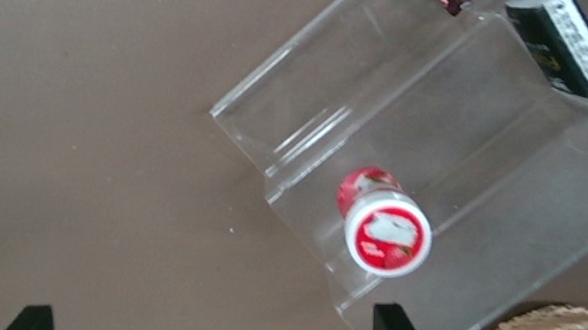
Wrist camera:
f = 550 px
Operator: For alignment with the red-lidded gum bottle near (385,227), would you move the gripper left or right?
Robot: right
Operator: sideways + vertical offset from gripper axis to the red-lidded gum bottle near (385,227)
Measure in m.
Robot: right: 0.097 meters and down: 0.041 meters
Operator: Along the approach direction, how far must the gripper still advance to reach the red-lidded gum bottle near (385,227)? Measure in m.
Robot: approximately 0.197 meters
